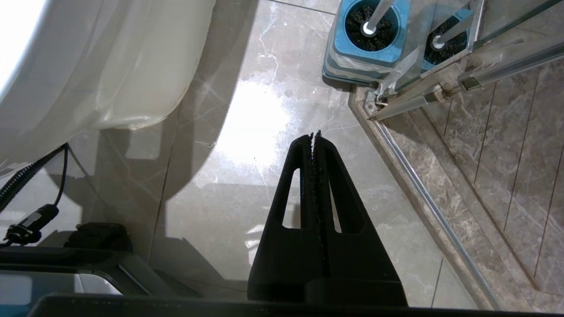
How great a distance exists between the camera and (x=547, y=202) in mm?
559

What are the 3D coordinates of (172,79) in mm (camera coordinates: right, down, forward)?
(-209, -151, 541)

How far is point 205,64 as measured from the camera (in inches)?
23.55

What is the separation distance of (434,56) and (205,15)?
44.2 centimetres

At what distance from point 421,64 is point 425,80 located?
0.042 metres

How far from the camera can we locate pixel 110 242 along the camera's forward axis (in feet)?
1.728

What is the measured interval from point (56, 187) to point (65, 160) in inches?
2.54

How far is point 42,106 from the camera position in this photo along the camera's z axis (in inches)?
9.03

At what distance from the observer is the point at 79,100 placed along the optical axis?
0.282 metres

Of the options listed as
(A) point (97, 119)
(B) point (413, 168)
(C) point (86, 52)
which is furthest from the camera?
(B) point (413, 168)

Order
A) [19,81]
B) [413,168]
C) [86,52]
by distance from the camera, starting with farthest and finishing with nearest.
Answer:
1. [413,168]
2. [86,52]
3. [19,81]

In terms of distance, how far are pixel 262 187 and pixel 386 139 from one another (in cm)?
27.0

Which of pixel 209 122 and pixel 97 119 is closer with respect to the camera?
pixel 97 119

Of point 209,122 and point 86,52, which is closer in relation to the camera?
point 86,52

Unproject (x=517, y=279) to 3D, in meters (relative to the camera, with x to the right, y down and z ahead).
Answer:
(0.486, 0.251, 0.559)

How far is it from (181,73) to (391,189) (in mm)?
497

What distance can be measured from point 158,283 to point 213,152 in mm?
271

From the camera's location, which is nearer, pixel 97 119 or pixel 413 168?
pixel 97 119

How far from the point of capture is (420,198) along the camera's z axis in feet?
1.804

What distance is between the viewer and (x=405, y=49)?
416mm

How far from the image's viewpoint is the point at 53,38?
206mm

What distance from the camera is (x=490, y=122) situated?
1.837ft

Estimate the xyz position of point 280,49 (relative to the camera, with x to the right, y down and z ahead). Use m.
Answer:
(0.001, -0.232, 0.597)
